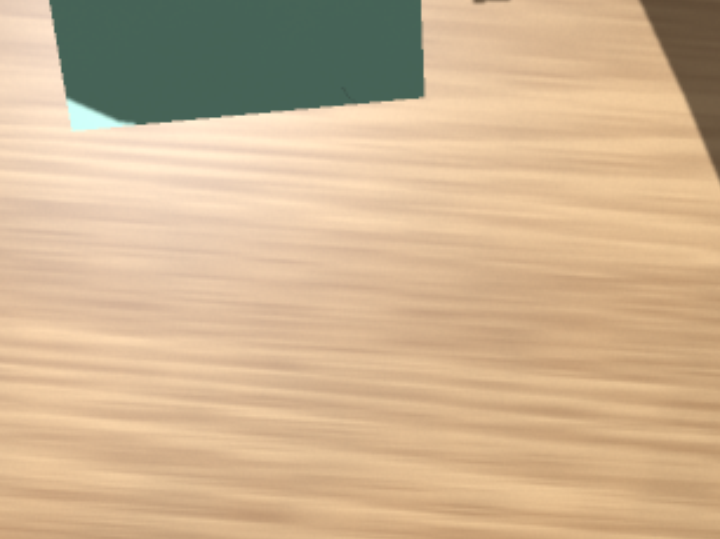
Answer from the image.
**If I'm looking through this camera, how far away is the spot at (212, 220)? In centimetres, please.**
About 28.4 cm

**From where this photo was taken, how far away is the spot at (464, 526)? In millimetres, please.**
About 325 mm

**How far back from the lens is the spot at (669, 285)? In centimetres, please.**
About 29.9 cm

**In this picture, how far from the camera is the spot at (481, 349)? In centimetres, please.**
About 30.3 cm

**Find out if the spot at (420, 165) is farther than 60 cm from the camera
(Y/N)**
N

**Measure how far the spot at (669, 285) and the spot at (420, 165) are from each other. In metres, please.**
About 0.063 m

